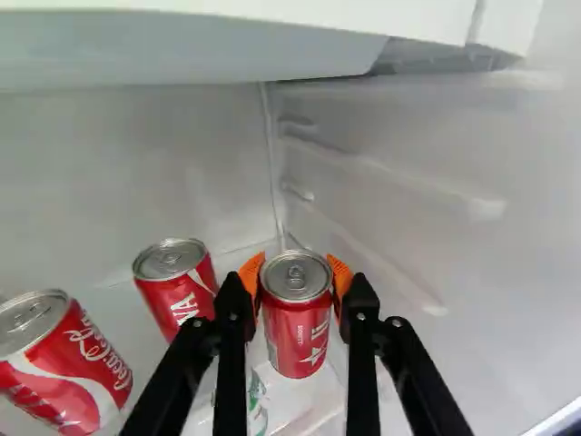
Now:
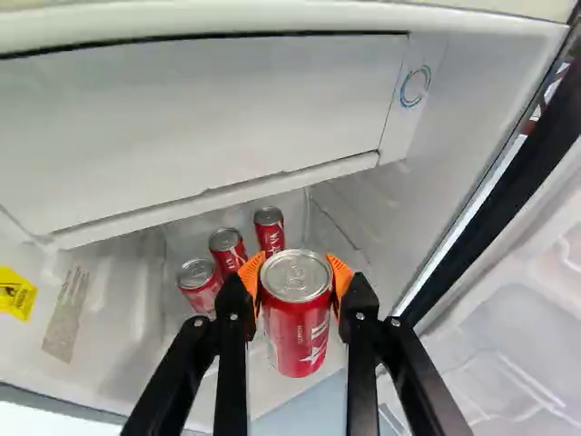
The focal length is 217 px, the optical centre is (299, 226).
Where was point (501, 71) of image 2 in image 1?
out of view
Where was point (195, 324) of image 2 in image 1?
on the gripper
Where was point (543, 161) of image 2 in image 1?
out of view
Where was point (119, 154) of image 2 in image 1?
out of view
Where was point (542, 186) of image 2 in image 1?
out of view
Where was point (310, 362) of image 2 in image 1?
moved
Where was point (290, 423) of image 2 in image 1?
out of view
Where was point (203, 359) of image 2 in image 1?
on the gripper
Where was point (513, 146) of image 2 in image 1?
out of view
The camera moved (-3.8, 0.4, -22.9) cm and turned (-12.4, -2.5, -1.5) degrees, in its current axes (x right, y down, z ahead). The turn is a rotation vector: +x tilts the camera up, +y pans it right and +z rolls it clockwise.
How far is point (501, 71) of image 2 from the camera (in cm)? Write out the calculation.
Match in image 1: out of view, so can't triangulate
Depth by eye ≈ 17.6 cm
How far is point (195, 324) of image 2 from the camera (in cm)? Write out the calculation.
Match in image 1: it moves with the camera, so can't triangulate
Depth by eye ≈ 11.9 cm
